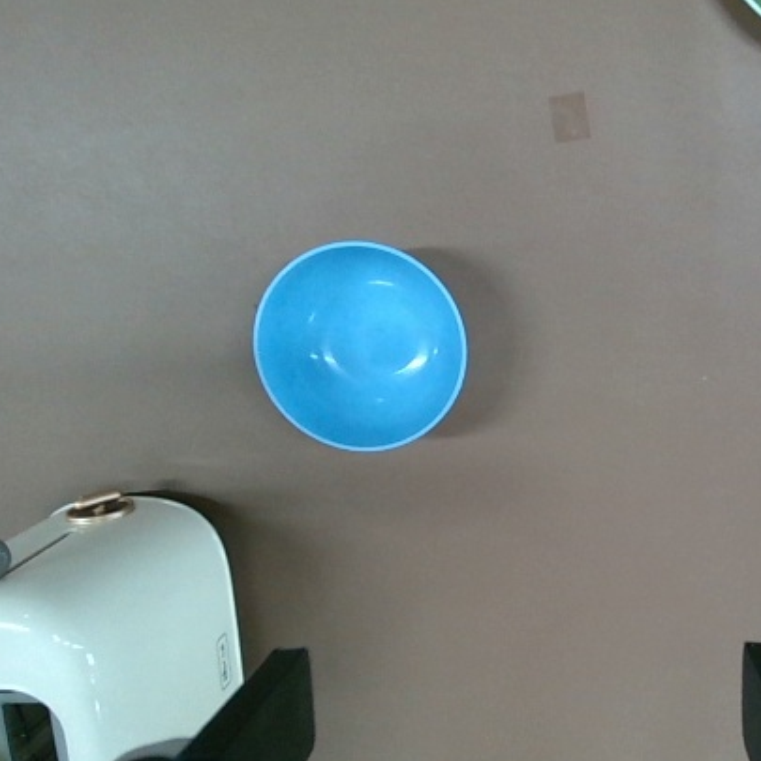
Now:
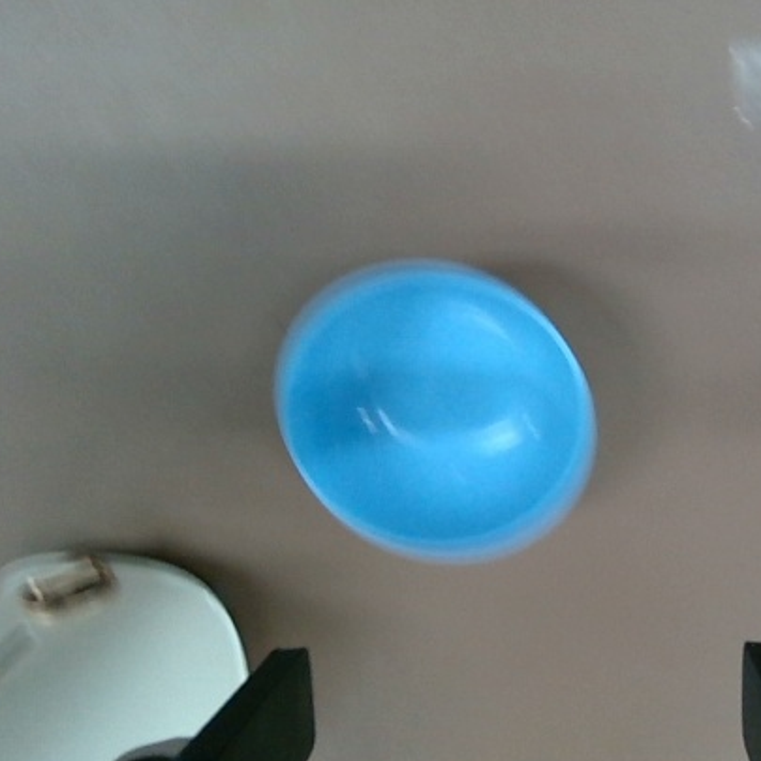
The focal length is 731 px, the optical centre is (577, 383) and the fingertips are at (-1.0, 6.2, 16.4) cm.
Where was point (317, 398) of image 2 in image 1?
[282, 346]
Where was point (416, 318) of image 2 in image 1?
[347, 283]
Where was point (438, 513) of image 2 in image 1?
[373, 428]
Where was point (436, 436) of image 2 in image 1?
[368, 372]
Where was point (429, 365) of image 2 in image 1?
[359, 321]
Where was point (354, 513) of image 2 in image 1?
[314, 430]
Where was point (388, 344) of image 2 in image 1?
[328, 304]
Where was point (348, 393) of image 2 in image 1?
[303, 344]
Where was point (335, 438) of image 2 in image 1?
[296, 375]
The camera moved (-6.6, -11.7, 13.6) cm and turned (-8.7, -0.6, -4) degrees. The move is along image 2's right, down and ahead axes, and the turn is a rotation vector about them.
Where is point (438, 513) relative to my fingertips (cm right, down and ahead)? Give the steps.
Same point in image 1: (373, 428)
Lens distortion: small
Without the rotation = (373, 428) rotated by (8.7, 0.6, 4) degrees = (382, 303)
Parallax in y = 303 - 513 = -210 px
Pixels from centre = 303 - 383 = -80 px
Depth = (focal length · move down - pixels from centre · move ahead) / parallax = (731 · (-11.7) - (-80) · 13.6) / (-210) = (-8552.7 - (-1088)) / (-210) = -7464.7 / (-210) = 35.5 cm
Right of the camera = (x - centre x) · depth / focal length = (438 - 577) · 35.5 / 731 = -6.8 cm
Down from the camera = (y - centre y) · depth / focal length = (513 - 383) · 35.5 / 731 = 6.3 cm
Offset = (right, down, depth) - fingertips = (-6.8, 6.3, 35.5) - (-1.0, 6.2, 16.4) = (-5.8, 0.1, 19.1) cm
Between the fingers? no
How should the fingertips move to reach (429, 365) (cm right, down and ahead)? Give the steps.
Same point in image 1: (359, 321)
Lens distortion: small
Without the rotation = (359, 321) rotated by (8.7, 0.6, 4) degrees = (371, 192)
Parallax in y = 192 - 365 = -173 px
Pixels from centre = 192 - 383 = -191 px
Depth = (focal length · move down - pixels from centre · move ahead) / parallax = (731 · (-11.7) - (-191) · 13.6) / (-173) = (-8552.7 - (-2597.6)) / (-173) = -5955.1 / (-173) = 34.4 cm
Right of the camera = (x - centre x) · depth / focal length = (429 - 577) · 34.4 / 731 = -7.0 cm
Down from the camera = (y - centre y) · depth / focal length = (365 - 383) · 34.4 / 731 = -0.8 cm
Offset = (right, down, depth) - fingertips = (-7.0, -0.8, 34.4) - (-1.0, 6.2, 16.4) = (-6.0, -7.0, 18.0) cm
Between the fingers? no
